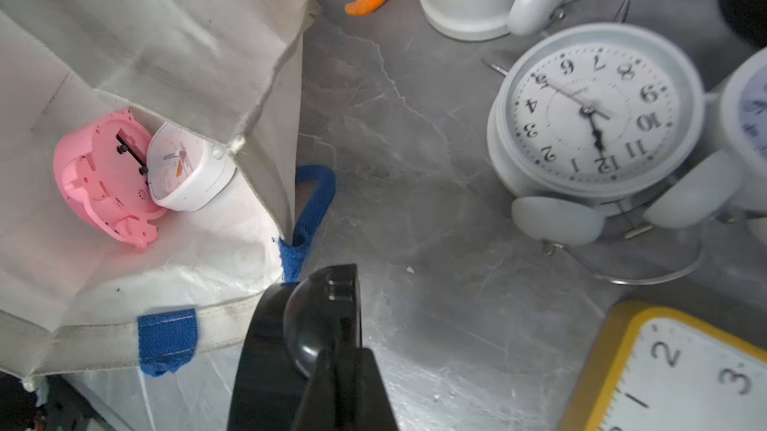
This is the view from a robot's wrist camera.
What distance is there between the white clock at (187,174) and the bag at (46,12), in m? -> 0.19 meters
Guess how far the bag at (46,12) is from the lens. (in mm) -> 140 millimeters
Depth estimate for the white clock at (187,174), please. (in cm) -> 32 centimeters
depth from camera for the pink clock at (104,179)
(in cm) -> 30 centimeters
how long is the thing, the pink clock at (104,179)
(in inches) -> 4 inches
